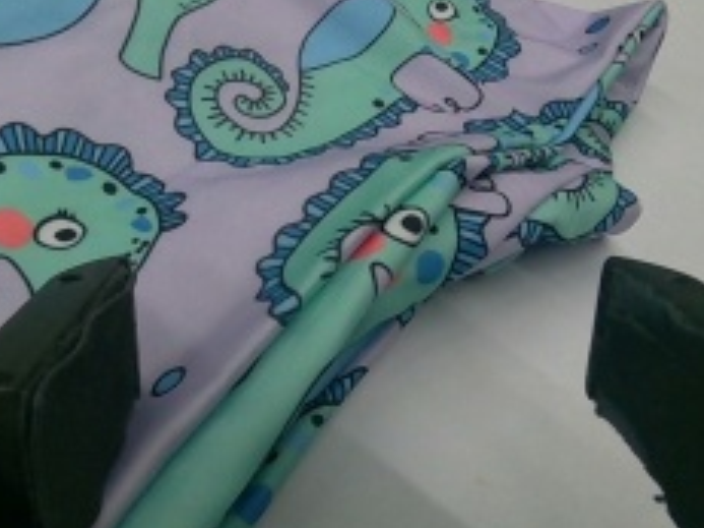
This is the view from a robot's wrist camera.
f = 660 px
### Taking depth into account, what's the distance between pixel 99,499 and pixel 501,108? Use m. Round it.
0.14 m

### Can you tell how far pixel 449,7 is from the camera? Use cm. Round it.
20 cm

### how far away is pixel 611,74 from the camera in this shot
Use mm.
189 mm

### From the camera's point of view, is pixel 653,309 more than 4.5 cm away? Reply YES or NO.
YES

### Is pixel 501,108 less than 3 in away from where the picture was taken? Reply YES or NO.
NO

